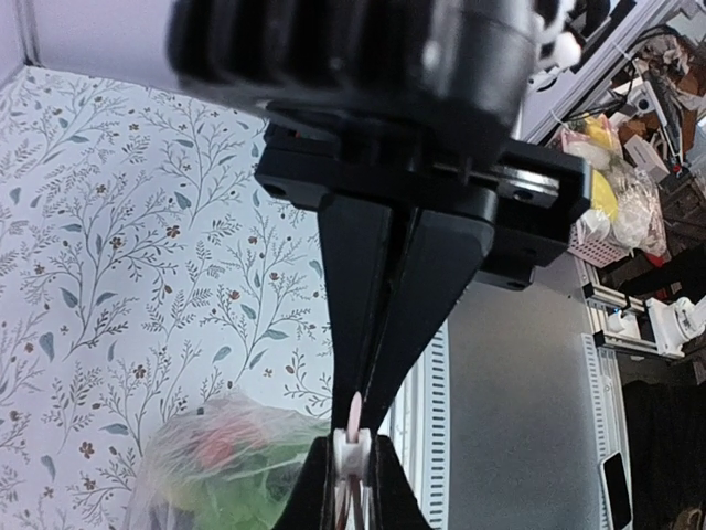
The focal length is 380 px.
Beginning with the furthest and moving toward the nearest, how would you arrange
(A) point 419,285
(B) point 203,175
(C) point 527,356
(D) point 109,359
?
(C) point 527,356
(B) point 203,175
(D) point 109,359
(A) point 419,285

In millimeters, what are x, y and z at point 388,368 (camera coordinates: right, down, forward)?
(11, 29, 98)

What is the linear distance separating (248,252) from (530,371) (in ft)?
1.51

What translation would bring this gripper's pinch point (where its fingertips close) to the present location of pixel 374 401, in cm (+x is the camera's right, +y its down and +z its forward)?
(0.7, -1.3, 0.6)

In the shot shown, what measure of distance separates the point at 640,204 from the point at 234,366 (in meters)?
0.80

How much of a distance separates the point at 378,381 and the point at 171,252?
397 mm

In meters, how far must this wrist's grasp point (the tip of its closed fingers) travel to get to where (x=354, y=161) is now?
0.08

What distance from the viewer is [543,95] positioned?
58.0 cm

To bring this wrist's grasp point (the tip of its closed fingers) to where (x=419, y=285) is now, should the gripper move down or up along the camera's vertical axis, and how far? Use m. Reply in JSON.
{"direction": "up", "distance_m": 0.046}

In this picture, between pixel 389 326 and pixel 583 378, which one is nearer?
pixel 389 326

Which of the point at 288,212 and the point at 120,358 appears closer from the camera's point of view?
the point at 120,358

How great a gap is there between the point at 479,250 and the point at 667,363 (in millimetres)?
1165

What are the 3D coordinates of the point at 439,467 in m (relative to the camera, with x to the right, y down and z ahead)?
(0.111, 0.256, 0.408)

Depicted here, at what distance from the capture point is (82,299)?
1.158 feet

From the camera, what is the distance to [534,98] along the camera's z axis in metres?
0.59

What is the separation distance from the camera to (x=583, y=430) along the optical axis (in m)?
0.52

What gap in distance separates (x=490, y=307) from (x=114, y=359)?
0.53 m

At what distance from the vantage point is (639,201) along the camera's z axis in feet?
2.02

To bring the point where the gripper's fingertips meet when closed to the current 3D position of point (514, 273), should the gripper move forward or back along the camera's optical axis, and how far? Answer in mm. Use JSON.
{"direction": "forward", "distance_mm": 37}

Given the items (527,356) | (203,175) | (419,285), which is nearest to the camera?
(419,285)

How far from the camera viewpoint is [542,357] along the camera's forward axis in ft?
1.83

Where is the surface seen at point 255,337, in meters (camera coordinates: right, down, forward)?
(-0.107, 0.088, 0.414)

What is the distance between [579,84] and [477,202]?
2.132ft

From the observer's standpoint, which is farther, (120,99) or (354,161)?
(120,99)

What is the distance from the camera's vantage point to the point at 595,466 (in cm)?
48.9

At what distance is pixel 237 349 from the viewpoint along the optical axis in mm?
399

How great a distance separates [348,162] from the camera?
0.10 m
